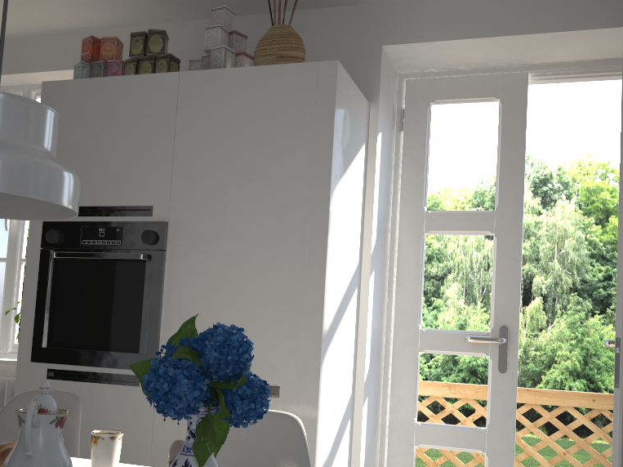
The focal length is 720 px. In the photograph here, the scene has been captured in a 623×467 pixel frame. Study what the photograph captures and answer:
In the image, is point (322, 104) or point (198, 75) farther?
point (198, 75)

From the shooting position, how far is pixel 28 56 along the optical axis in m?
4.01

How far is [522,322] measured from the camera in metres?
11.7

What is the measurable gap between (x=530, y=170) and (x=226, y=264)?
400 inches

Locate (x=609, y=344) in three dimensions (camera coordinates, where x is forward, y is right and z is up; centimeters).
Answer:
(268, 112, -42)

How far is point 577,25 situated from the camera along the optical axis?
3089mm

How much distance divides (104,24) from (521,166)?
2.22 meters

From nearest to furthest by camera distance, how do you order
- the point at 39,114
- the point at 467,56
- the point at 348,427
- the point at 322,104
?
the point at 39,114 < the point at 322,104 < the point at 348,427 < the point at 467,56

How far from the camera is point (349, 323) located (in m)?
3.04

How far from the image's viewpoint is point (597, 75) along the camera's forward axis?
133 inches

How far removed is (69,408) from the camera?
7.19 ft

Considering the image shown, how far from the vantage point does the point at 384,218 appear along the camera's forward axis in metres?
3.45

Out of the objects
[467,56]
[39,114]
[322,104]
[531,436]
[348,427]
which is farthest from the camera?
[531,436]

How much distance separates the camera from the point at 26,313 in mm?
3133

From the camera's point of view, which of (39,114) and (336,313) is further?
(336,313)

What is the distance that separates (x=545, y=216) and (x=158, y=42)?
9.84 metres

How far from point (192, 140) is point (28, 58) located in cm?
155

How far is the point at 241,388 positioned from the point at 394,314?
223cm

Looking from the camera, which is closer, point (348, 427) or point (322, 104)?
point (322, 104)

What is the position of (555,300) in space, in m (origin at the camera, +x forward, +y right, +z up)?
(11.65, 3.97, -1.08)

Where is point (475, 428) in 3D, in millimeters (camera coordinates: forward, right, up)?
(3248, 753, -891)

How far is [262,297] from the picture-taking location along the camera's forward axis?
9.15 ft

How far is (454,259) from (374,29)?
29.8ft
